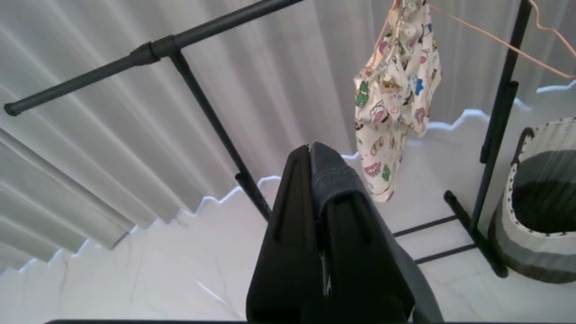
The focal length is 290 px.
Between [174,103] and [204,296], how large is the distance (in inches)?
36.28

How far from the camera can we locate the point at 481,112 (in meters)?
1.571

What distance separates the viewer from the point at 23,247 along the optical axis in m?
1.748

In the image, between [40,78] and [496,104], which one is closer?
[496,104]

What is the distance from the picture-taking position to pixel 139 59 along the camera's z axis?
565 mm

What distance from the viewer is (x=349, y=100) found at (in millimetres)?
1416

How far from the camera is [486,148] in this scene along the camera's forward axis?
0.850m

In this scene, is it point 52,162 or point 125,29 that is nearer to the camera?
point 125,29

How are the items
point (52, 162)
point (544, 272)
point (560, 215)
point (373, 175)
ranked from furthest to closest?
1. point (52, 162)
2. point (560, 215)
3. point (544, 272)
4. point (373, 175)

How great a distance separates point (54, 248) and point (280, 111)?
168.0 cm

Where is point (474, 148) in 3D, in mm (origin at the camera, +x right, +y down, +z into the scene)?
(954, -75, 1461)

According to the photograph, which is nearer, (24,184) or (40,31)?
(40,31)

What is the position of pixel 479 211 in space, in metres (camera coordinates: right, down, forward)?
(0.711, 0.173, 1.063)

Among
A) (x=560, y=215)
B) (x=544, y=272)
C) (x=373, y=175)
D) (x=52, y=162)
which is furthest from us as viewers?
(x=52, y=162)

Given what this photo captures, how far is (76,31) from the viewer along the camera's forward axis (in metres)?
1.031

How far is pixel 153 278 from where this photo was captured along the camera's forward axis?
5.068ft

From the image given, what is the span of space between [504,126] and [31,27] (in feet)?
5.025

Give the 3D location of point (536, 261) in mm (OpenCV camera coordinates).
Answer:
(787, 306, 905)

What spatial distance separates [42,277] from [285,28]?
2.044 metres

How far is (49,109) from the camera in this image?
118.8 cm

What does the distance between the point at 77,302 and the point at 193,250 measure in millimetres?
708

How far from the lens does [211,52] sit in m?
1.196

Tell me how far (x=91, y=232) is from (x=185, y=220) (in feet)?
1.786
